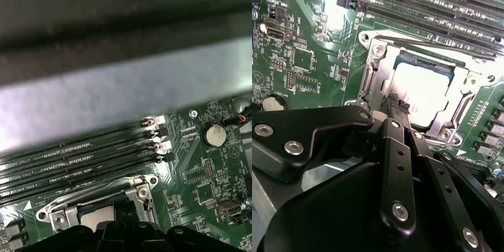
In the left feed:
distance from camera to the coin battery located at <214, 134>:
7.5 inches.
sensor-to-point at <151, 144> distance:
6.9 inches.
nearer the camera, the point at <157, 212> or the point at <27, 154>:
The point at <27, 154>.
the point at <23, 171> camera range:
6.1 inches.
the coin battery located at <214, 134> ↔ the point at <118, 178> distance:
3.7 inches.
